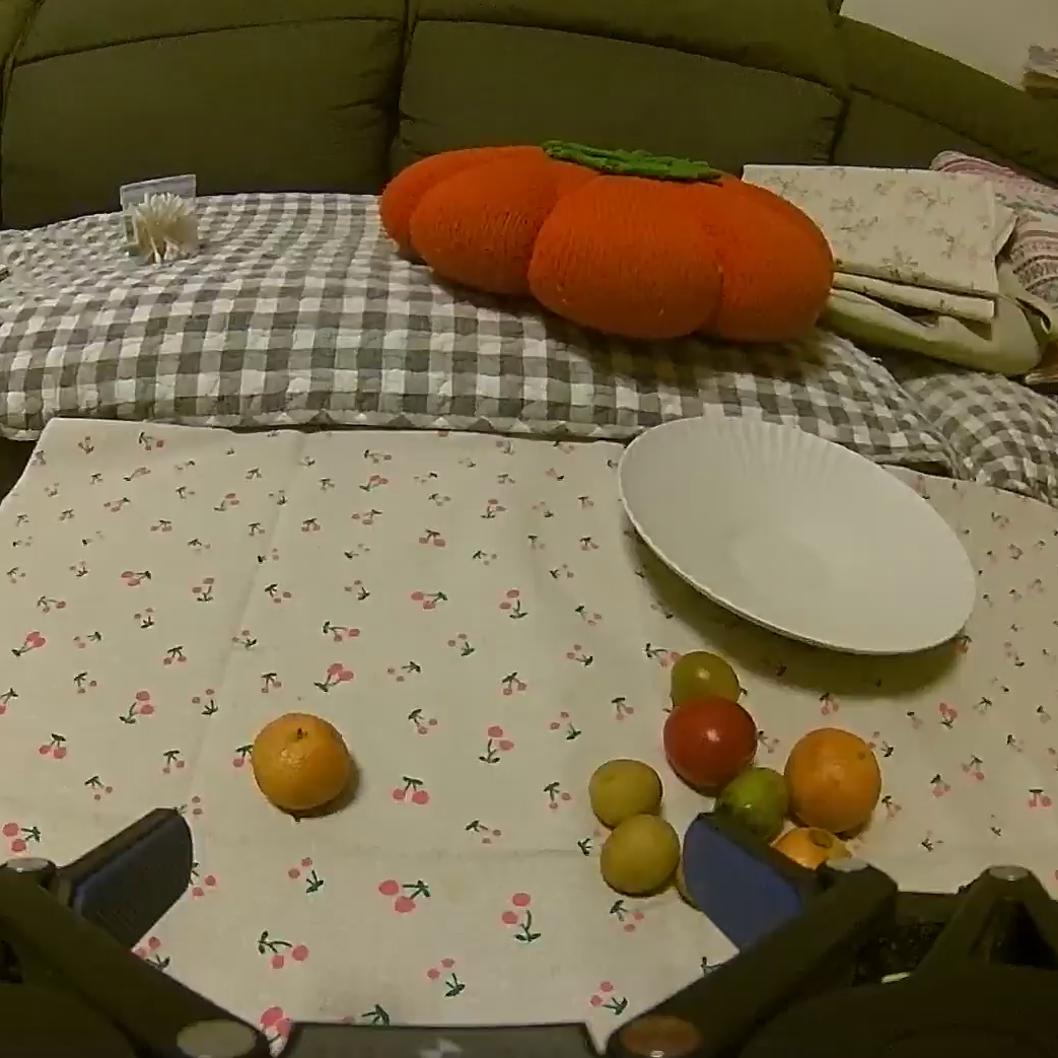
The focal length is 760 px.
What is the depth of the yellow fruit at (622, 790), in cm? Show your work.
True size ≈ 2.7 cm
Edges: (591, 802), (659, 776)
Apparent size = √((659 − 591)² + (802 − 776)²) = 73 px
Distance from the camera = focal length × true size / apparent size = 760 × 2.7 / 73 = 28.1 cm
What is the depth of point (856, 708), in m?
0.32
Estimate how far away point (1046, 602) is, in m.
0.39
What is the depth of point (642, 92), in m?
0.75
